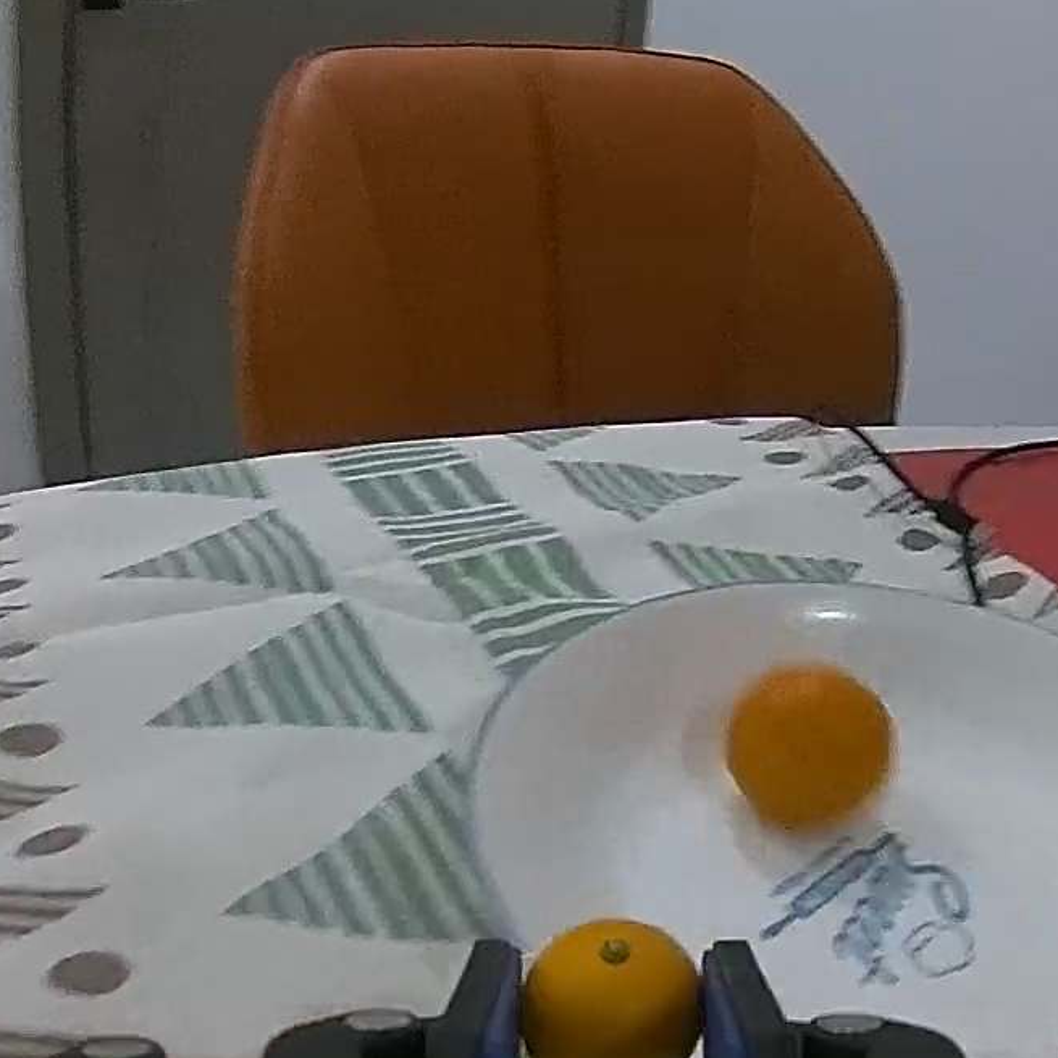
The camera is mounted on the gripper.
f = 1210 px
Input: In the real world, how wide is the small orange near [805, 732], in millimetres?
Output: Best guess: 41 mm.
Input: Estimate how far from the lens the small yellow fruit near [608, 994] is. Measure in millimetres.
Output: The camera is 136 mm from the small yellow fruit near [608, 994].
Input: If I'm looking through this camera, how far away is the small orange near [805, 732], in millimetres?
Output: The camera is 292 mm from the small orange near [805, 732].
